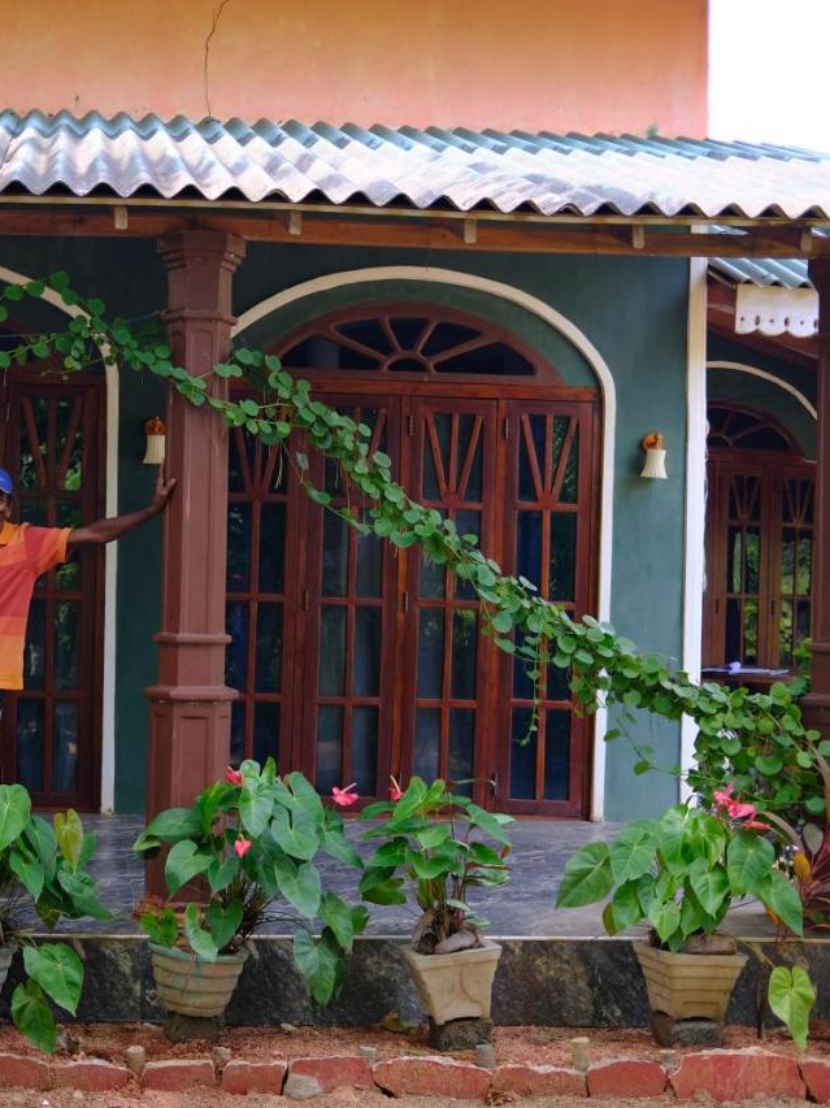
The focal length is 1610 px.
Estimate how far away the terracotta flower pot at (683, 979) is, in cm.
556.6
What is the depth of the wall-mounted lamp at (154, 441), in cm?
807.0
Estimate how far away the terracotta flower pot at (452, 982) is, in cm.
550.8
